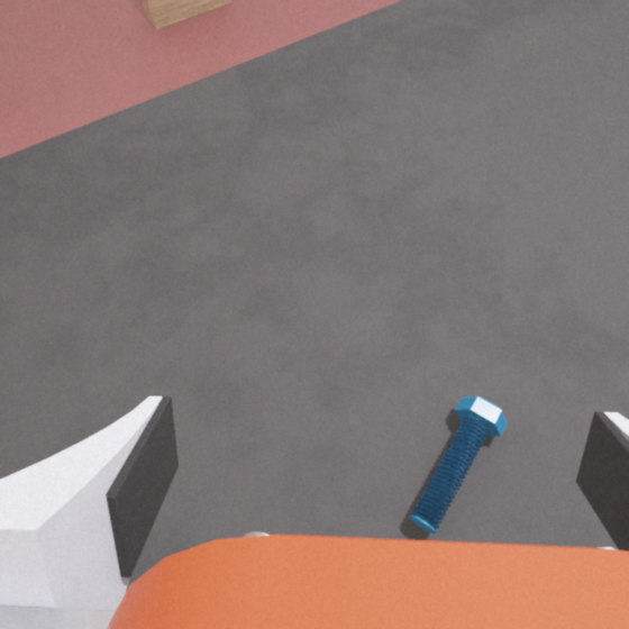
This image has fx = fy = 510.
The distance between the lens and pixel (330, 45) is 37.2 cm.
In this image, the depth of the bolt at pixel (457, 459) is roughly 20.9 cm.
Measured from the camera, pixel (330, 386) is 24.3 cm away.
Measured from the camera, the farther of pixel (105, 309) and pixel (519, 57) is pixel (519, 57).
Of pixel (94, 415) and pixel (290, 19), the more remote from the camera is pixel (290, 19).
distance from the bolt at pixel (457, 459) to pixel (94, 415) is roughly 16.6 cm
